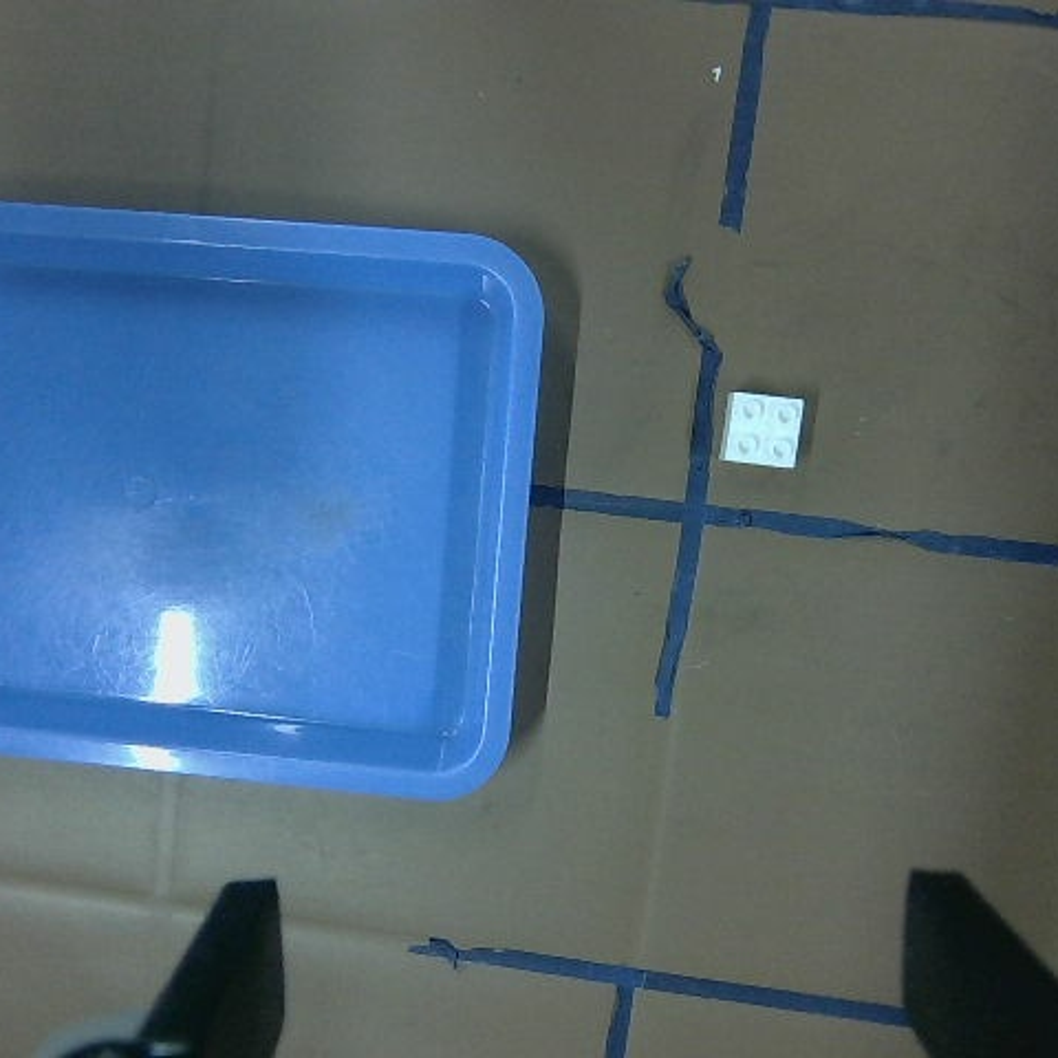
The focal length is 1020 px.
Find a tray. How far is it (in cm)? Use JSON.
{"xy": [199, 483], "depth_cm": 51.1}
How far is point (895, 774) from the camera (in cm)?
49.8
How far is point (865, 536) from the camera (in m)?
0.49
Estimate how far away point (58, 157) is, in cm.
50.9
